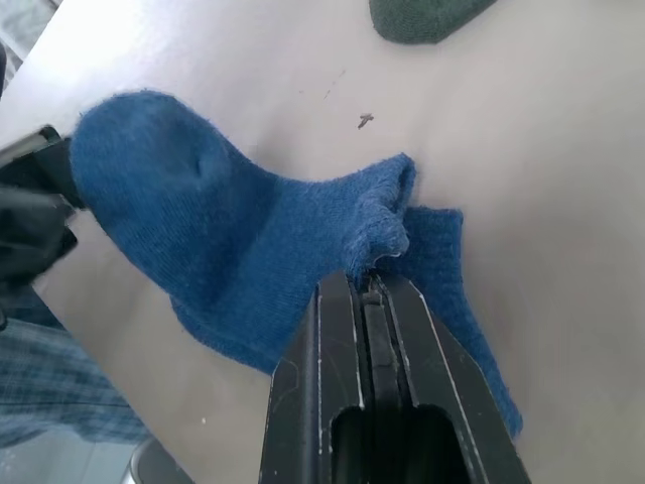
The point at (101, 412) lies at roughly 42.9 cm from the camera.
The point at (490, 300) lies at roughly 13.2 cm from the camera.
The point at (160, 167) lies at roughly 13.4 cm from the camera.
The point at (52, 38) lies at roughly 44.0 cm from the camera.
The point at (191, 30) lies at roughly 28.9 cm from the camera.
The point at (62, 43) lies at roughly 41.9 cm from the camera.
